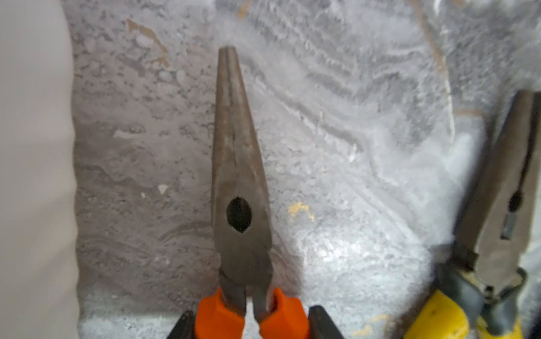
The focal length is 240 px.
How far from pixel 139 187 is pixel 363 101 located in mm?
84

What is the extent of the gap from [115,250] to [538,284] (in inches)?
7.28

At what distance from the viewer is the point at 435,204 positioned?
101 mm

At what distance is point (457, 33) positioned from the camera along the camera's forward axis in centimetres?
8.8

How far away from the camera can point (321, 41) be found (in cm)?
8.2

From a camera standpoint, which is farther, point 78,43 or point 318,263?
point 318,263

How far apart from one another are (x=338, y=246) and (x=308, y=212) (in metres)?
0.019

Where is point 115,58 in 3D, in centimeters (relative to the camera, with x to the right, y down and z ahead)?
(-4.9, -3.2, 7.4)

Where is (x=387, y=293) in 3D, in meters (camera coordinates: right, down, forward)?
(0.050, 0.051, 0.107)

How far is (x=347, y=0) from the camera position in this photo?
0.264ft

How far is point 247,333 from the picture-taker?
101mm

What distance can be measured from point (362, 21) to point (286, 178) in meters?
0.054

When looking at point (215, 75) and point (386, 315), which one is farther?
point (386, 315)

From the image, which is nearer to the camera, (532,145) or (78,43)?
(78,43)

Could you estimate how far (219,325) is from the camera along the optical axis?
7.3 centimetres

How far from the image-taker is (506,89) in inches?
3.73

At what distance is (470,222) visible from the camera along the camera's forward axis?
3.88 inches

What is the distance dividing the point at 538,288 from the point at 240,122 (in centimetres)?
15.4

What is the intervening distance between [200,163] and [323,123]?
4.5cm

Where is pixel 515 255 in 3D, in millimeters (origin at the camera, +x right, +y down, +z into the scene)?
(93, 31, 99)

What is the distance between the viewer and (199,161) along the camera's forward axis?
0.084 metres
